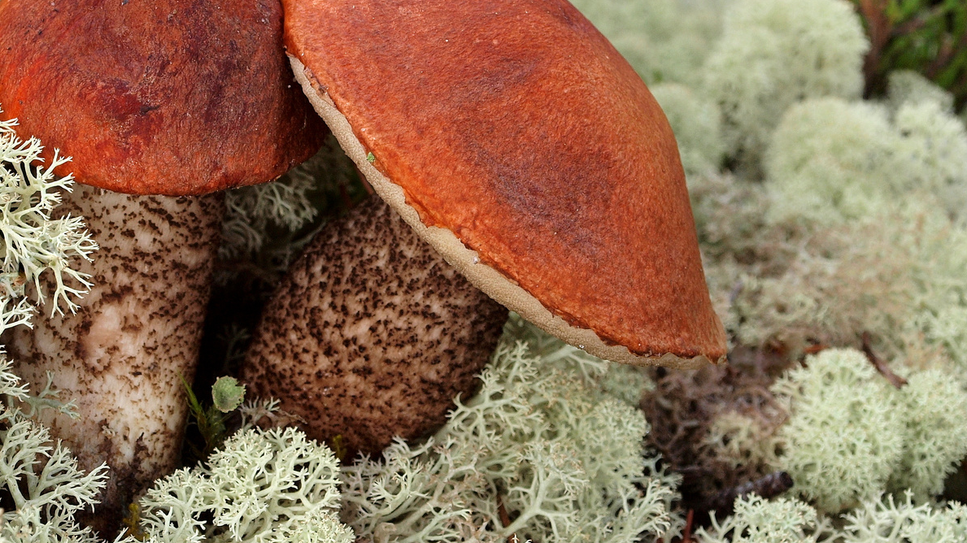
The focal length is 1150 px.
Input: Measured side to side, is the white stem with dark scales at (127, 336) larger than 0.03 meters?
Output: Yes
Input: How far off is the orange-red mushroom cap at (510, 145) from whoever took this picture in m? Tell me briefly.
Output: 0.24 meters or so.
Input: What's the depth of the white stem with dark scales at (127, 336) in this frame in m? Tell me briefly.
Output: Somewhere near 0.28 meters.
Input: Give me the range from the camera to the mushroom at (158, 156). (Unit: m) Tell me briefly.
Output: Estimated at 0.24 meters.
